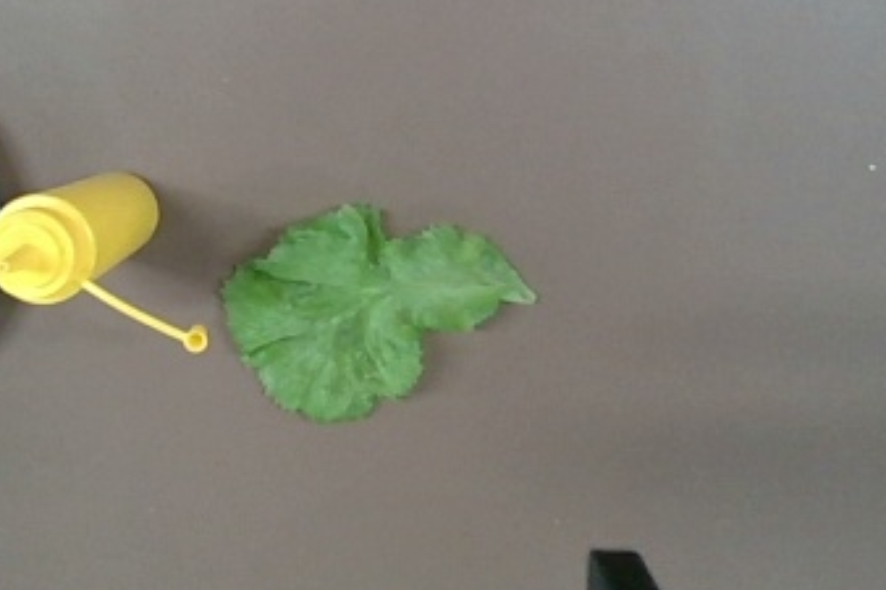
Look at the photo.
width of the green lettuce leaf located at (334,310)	5 inches
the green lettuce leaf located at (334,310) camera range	22 inches
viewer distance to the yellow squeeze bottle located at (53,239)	16 inches
